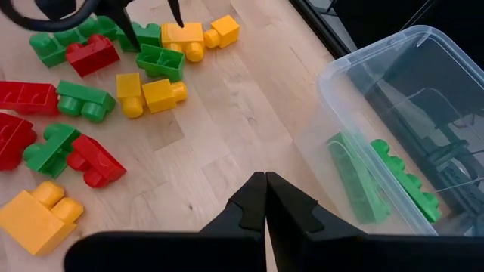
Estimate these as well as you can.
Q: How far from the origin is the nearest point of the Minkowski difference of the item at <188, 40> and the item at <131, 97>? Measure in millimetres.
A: 61
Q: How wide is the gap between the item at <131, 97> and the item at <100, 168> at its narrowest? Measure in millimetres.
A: 50
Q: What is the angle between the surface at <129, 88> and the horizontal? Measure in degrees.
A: 1
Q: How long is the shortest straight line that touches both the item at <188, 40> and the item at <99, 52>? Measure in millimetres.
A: 68
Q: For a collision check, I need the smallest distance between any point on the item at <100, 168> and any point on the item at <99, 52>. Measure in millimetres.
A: 111
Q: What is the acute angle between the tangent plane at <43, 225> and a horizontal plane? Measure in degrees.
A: 1
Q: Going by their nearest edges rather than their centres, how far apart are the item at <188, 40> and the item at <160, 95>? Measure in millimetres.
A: 51
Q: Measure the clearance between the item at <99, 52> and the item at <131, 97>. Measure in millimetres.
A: 46
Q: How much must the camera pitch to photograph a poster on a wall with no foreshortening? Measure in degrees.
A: 67
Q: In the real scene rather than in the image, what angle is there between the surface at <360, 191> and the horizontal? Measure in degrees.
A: 86
